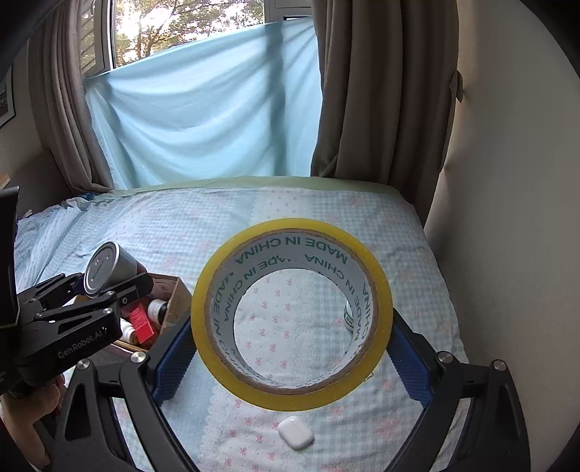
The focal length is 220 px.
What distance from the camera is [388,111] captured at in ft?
1.84

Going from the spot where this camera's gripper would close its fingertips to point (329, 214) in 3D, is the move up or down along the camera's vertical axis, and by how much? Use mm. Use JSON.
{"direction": "up", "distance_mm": 135}

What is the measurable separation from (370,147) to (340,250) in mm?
711

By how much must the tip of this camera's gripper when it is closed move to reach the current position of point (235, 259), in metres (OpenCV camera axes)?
(-0.028, -0.031, -0.023)

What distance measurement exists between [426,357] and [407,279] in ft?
1.48

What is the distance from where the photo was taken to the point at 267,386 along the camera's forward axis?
0.07 meters

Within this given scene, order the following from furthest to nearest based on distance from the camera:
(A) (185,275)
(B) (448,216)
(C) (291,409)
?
1. (B) (448,216)
2. (A) (185,275)
3. (C) (291,409)

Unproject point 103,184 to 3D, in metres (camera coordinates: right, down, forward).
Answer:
(-1.120, -0.390, 0.940)

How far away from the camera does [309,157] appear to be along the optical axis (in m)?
0.93

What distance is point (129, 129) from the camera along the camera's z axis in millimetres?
810

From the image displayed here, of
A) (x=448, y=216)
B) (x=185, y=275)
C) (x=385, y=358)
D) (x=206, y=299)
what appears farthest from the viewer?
(x=448, y=216)

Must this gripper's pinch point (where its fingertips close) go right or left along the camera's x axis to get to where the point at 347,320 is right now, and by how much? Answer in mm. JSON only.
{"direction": "right", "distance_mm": 102}

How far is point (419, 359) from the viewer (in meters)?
0.07

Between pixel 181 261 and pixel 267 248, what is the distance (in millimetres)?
493

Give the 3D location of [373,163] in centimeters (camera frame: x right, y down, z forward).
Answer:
(29.9, -30.9, 72.5)

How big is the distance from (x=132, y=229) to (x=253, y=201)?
0.44 meters

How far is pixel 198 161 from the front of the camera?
0.96 metres

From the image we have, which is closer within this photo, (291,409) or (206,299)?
(291,409)

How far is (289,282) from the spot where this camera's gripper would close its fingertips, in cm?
35.1

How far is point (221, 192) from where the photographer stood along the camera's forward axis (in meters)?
0.72

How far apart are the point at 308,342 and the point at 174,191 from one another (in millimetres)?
718

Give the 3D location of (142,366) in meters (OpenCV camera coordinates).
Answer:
(-0.056, 0.044, 0.062)

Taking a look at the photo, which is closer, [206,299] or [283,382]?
[206,299]

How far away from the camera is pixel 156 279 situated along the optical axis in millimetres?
389

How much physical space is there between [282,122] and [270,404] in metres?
0.95

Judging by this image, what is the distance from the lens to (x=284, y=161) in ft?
3.13

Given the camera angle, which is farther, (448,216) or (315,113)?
(315,113)
